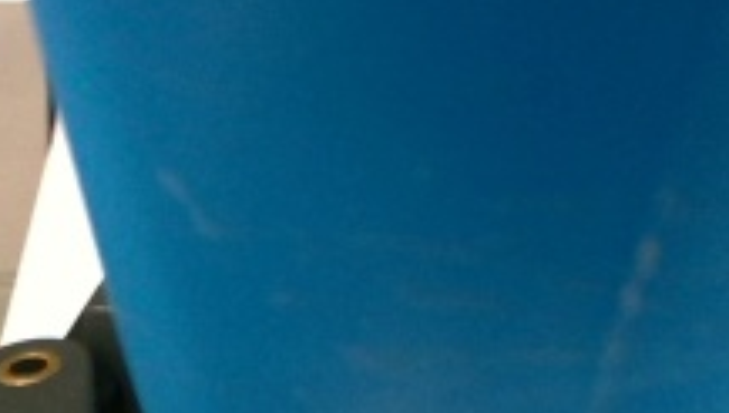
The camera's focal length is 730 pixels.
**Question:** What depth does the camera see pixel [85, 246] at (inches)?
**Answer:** The depth is 12.0 in.

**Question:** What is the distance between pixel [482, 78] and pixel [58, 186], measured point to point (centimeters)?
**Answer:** They're about 32.7 cm apart.

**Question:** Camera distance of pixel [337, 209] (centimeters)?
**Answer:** Approximately 4.4 cm.

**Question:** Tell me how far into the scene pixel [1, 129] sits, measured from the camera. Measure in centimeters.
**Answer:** 129.7 cm.

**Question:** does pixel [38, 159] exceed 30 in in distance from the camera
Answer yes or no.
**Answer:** yes

